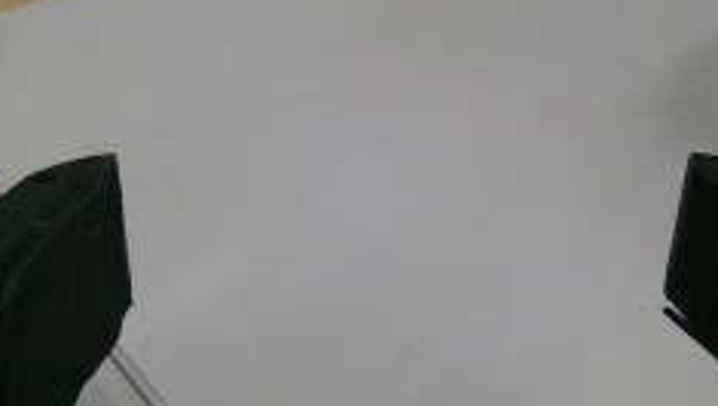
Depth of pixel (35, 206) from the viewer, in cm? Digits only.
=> 8.2
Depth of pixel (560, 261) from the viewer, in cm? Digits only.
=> 28.9
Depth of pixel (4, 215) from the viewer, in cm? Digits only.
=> 7.9
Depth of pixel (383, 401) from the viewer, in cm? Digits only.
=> 23.0
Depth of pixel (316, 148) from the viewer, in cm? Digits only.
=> 32.0
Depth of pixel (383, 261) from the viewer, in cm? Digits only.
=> 27.5
